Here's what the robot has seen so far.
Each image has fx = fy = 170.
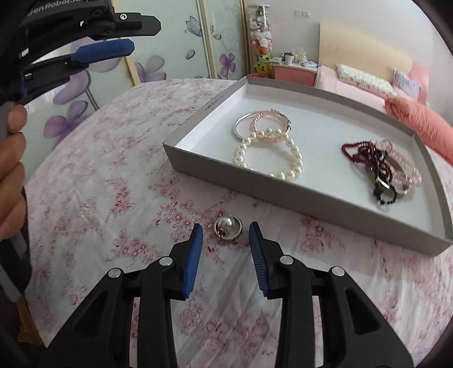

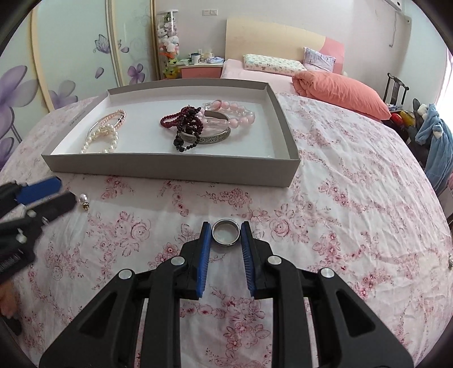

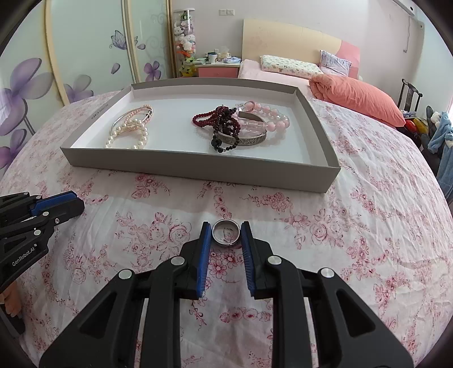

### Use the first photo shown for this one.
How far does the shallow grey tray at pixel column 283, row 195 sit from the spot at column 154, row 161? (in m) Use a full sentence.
The distance separating the spot at column 154, row 161 and the shallow grey tray at pixel column 283, row 195 is roughly 0.149 m.

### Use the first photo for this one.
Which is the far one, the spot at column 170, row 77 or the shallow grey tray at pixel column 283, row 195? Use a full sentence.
Of the spot at column 170, row 77 and the shallow grey tray at pixel column 283, row 195, the one sitting further away is the spot at column 170, row 77.

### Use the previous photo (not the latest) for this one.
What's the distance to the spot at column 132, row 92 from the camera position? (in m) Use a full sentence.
The distance between the lens and the spot at column 132, row 92 is 0.276 m.

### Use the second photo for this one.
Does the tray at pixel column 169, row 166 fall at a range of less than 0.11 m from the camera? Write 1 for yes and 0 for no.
0

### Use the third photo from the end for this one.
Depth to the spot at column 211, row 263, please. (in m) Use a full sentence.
The photo places the spot at column 211, row 263 at a depth of 0.117 m.

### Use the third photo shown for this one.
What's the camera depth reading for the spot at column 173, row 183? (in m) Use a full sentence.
The spot at column 173, row 183 is at a depth of 0.159 m.

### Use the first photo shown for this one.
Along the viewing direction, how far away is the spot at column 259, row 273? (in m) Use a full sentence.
The scene depth at the spot at column 259, row 273 is 0.079 m.

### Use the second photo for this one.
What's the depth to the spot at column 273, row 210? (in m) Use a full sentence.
The distance between the camera and the spot at column 273, row 210 comes out to 0.143 m.

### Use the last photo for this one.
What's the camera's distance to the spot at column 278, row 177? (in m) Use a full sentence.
From the lens, the spot at column 278, row 177 is about 0.142 m away.

